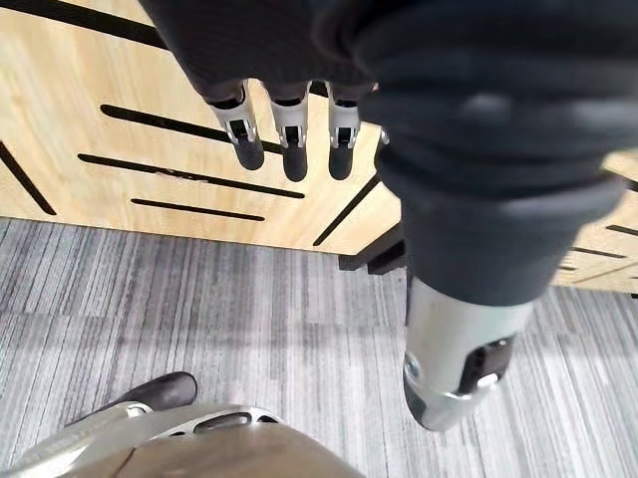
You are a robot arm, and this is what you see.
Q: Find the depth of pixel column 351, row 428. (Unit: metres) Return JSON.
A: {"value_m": 0.649}
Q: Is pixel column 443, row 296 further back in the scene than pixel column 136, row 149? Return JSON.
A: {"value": false}
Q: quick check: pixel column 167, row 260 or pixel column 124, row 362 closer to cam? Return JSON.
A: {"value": "pixel column 124, row 362"}
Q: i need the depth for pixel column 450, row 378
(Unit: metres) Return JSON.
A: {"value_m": 0.085}
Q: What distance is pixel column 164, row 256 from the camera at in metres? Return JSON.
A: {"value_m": 0.653}
